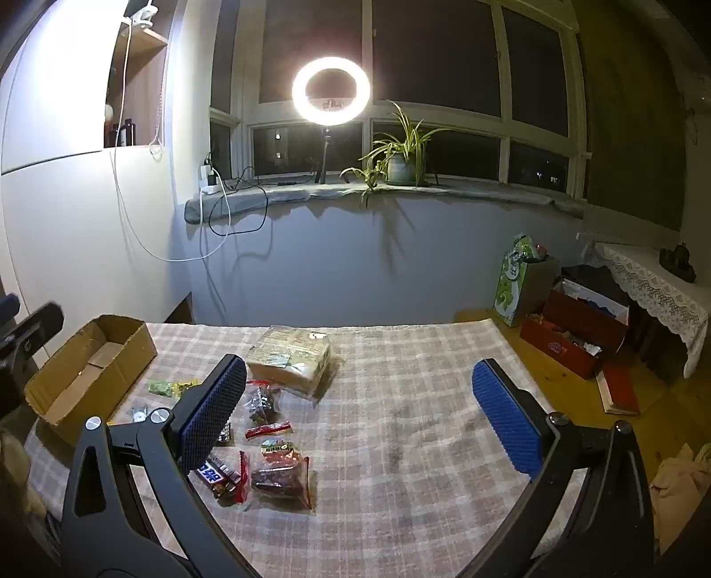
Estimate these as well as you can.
| depth reading for pixel column 187, row 414 | 64 mm. |
| measured depth of pixel column 495, row 313 | 929 mm. |
| true distance pixel column 187, row 414 to pixel column 540, row 467 | 103 mm. |
